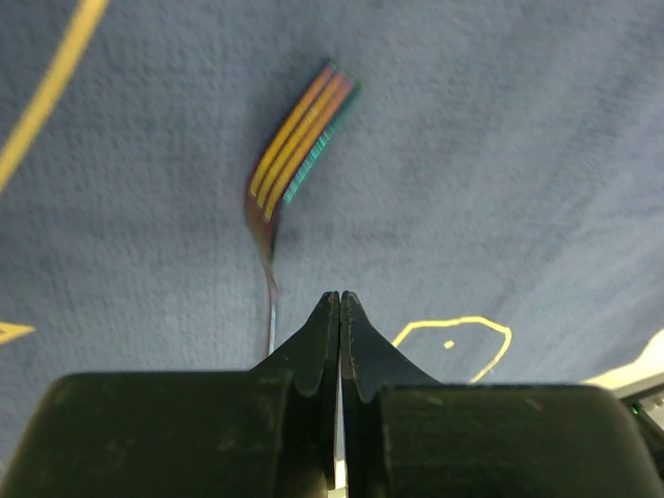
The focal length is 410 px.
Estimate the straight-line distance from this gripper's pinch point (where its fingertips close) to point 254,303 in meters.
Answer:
0.041

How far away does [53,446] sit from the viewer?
0.031 m

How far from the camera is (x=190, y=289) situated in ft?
0.499

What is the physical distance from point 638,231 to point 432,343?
0.481 feet

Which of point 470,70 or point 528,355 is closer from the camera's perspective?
point 470,70

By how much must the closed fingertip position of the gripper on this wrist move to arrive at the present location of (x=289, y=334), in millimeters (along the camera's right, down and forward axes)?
(-23, 21, 41)

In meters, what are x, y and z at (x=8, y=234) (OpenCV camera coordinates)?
(-0.095, -0.004, 0.116)

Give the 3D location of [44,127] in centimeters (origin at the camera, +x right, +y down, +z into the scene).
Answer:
(-7.5, -3.1, 10.2)

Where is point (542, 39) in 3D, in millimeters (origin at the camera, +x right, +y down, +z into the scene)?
(70, -72, 137)

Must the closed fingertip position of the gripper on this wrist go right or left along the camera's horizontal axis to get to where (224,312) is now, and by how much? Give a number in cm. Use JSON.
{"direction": "left", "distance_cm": 4.7}

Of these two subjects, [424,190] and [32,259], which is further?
[424,190]

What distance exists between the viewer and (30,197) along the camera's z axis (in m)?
0.112

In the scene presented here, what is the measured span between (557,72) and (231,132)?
4.72 inches

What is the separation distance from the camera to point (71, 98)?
10.0 cm

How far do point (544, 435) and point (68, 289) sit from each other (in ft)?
0.484

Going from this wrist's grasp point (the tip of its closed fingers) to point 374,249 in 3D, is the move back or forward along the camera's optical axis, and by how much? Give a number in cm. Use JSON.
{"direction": "forward", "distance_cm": 2.4}

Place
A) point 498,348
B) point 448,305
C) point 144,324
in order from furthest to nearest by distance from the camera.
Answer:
point 498,348, point 448,305, point 144,324

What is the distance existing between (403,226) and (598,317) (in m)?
0.241

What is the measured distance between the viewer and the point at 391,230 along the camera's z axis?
170 millimetres

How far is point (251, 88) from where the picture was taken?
0.114 metres

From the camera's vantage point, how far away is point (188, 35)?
0.330ft

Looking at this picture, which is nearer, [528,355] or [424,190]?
[424,190]

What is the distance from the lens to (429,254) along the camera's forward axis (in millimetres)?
189

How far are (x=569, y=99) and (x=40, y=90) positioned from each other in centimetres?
17.5

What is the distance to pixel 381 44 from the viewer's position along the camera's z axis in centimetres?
11.9

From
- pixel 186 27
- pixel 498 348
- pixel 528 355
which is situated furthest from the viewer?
pixel 528 355
